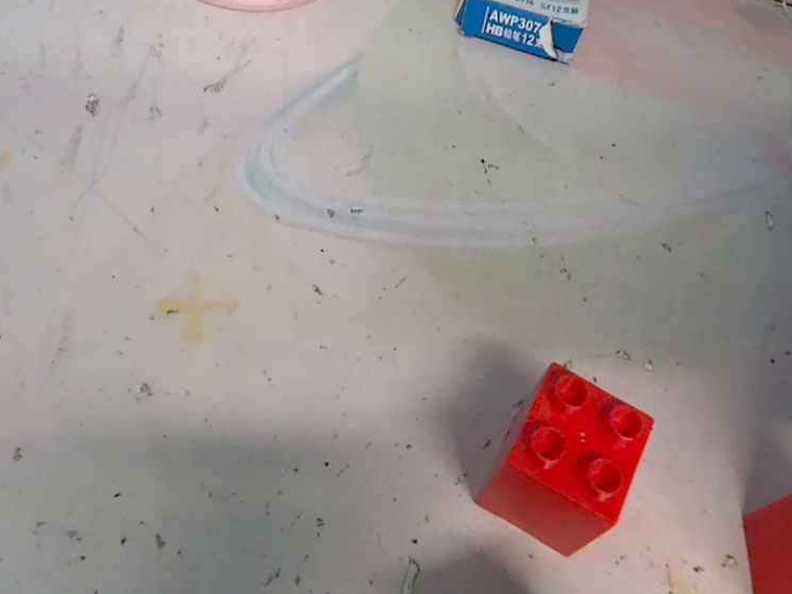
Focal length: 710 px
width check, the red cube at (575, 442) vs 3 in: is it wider No.
